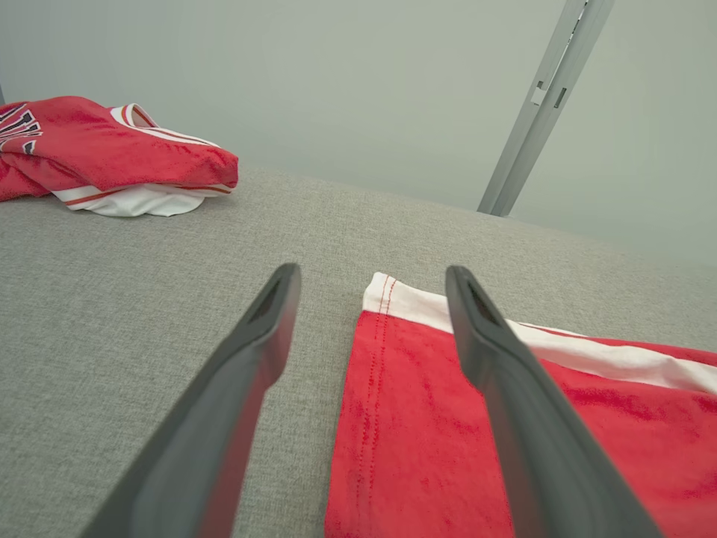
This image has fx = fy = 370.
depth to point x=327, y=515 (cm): 14.8
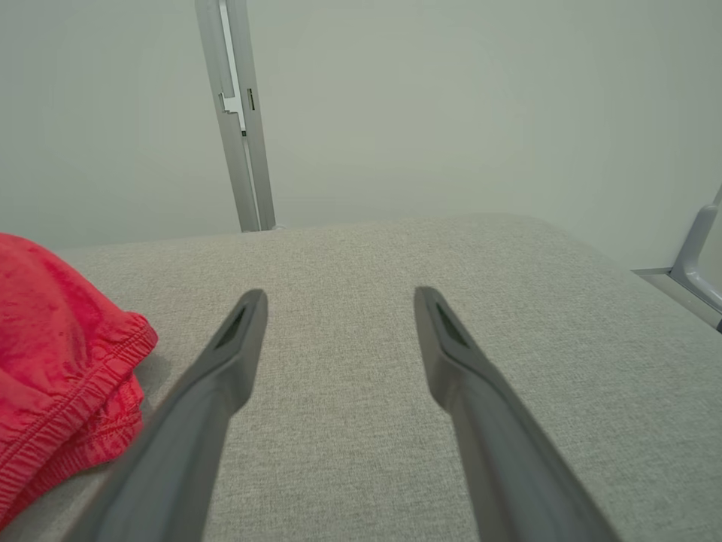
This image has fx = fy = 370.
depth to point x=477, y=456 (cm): 6.8
